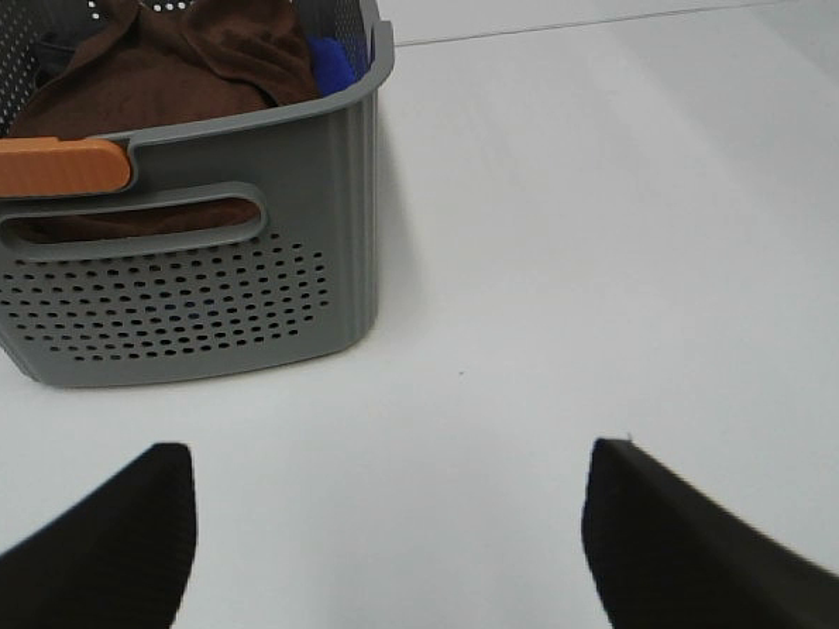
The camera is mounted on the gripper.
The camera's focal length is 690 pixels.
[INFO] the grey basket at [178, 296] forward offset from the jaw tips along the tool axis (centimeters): 24.6
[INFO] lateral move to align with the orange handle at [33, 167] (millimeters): 141 left
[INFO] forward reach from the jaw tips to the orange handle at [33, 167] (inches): 7.3
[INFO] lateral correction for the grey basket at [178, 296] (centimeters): 10.7 left
